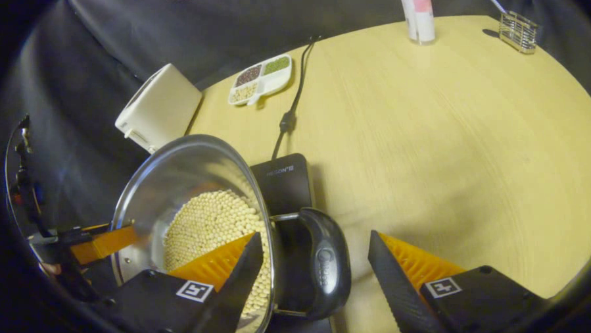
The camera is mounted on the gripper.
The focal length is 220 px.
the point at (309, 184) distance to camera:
21.5 centimeters
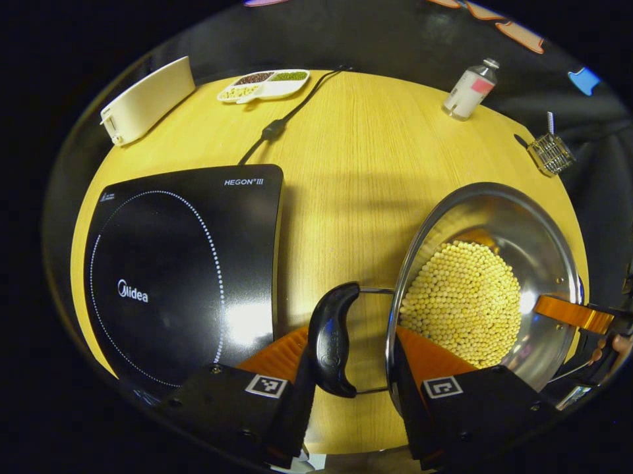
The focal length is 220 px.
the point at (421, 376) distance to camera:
6.5 centimeters
